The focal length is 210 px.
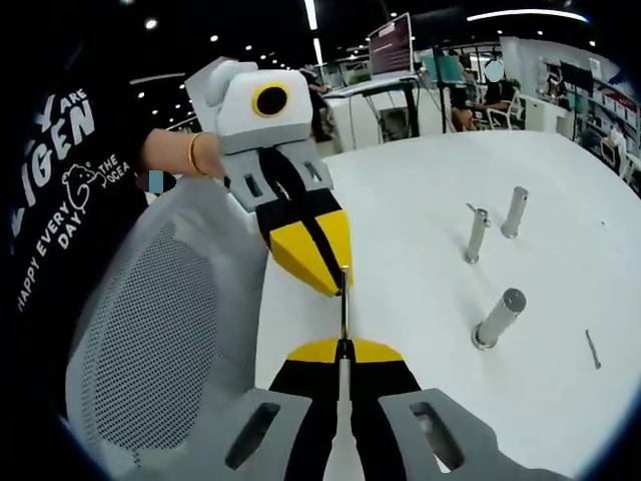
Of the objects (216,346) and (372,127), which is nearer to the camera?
(216,346)

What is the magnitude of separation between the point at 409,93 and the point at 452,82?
1042mm

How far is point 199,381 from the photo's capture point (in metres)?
0.17

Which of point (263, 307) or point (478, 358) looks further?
point (263, 307)

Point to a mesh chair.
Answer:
(150,321)

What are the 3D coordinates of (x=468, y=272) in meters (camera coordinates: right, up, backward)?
(0.142, -0.028, -0.191)

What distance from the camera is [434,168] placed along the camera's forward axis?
0.36 m

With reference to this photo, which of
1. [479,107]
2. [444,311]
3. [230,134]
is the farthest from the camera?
[479,107]

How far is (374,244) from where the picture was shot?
0.26 metres

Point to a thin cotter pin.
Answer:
[344, 307]

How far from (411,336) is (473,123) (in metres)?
2.16

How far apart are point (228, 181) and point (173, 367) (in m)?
0.21

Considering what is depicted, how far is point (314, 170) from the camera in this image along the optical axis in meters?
0.15

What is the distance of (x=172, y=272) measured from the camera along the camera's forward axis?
0.21 metres

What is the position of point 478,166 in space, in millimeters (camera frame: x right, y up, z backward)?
(290, 157, -334)

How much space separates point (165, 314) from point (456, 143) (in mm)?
656

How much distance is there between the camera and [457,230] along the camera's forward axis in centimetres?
23.5

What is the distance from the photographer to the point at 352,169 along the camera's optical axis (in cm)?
43.2

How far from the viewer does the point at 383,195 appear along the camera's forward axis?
1.087 ft
